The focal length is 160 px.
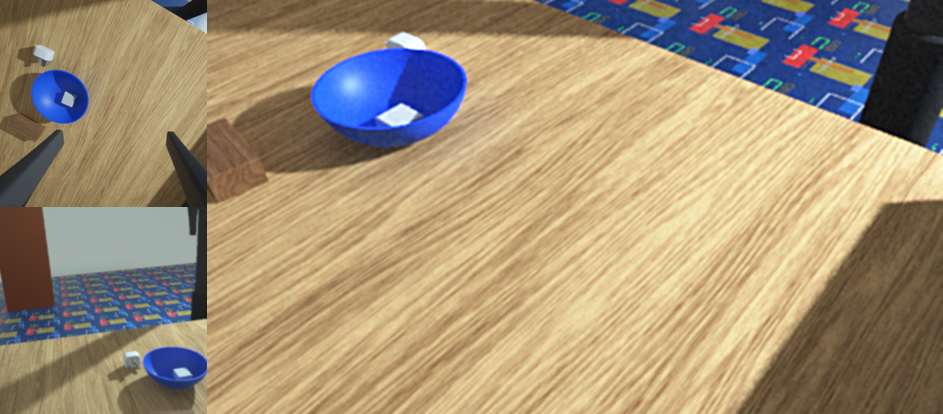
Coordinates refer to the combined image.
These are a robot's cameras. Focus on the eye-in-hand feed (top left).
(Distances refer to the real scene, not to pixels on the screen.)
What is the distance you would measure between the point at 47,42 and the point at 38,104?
16.1 centimetres

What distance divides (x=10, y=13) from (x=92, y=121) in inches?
13.27

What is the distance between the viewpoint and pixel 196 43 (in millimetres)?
374

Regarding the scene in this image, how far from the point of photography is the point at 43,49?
1.323ft

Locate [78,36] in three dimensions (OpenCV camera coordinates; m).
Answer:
(-0.060, -0.167, 0.413)

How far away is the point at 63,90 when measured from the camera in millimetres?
465

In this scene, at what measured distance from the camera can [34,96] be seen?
1.446 feet

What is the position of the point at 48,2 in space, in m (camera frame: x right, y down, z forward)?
(-0.125, -0.236, 0.397)

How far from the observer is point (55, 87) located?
465 millimetres

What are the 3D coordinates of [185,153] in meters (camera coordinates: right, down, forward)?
(0.055, 0.033, 0.100)

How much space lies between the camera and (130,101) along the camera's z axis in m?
0.452

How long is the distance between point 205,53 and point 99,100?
1.011 feet

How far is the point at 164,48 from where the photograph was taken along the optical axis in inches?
15.35

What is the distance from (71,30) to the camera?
0.410m

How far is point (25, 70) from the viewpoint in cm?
46.5
